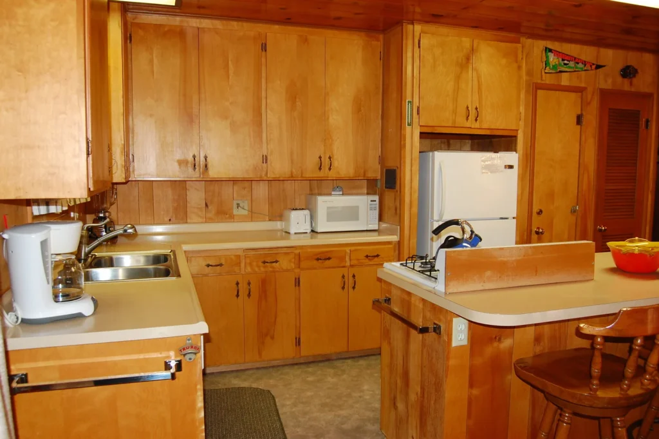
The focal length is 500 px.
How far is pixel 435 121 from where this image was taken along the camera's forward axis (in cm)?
370

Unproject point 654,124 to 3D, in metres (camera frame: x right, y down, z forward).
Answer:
(2.95, -0.86, 4.53)

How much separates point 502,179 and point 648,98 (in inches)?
75.1

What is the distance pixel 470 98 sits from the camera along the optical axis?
379 centimetres

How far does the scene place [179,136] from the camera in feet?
11.5

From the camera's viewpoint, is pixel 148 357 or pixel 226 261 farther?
pixel 226 261

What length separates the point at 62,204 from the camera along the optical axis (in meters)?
2.43

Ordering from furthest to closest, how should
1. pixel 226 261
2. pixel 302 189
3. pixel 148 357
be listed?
1. pixel 302 189
2. pixel 226 261
3. pixel 148 357

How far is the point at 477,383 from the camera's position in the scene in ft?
6.75

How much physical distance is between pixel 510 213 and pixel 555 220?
647mm

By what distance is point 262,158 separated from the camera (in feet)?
12.1

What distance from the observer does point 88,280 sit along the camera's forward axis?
98.7 inches

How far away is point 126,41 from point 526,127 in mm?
3044

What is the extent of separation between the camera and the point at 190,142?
139 inches

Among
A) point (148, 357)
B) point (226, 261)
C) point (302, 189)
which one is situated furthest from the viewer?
point (302, 189)

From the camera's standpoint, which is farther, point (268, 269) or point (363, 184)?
point (363, 184)

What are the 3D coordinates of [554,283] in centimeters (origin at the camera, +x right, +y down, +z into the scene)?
(96, 28, 214)

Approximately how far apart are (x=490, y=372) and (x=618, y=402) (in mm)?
488

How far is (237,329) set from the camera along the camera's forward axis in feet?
11.3

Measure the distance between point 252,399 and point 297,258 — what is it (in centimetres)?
97

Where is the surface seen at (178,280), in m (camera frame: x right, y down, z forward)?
(-0.71, 0.28, 2.34)

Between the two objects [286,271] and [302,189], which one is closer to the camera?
[286,271]

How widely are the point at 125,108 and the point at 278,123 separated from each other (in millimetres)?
1059
